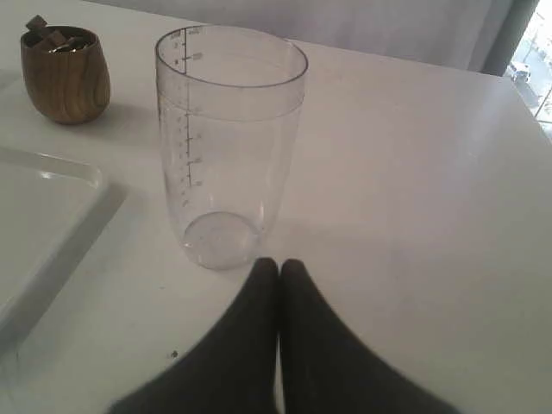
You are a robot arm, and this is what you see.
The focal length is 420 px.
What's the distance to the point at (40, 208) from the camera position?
~34.5 centimetres
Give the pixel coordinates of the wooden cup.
(65, 74)
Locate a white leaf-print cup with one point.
I don't see a white leaf-print cup.
